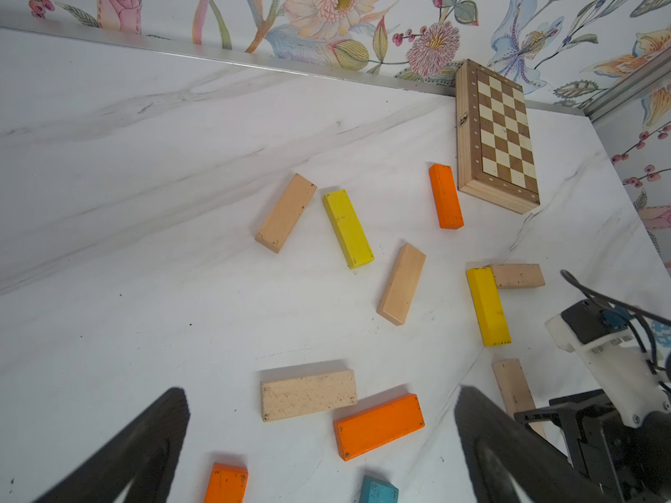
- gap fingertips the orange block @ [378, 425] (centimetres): 21
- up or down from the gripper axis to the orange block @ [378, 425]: down
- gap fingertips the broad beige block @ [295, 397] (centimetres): 18
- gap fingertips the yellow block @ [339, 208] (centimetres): 25
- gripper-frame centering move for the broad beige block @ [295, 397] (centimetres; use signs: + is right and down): (-3, 14)
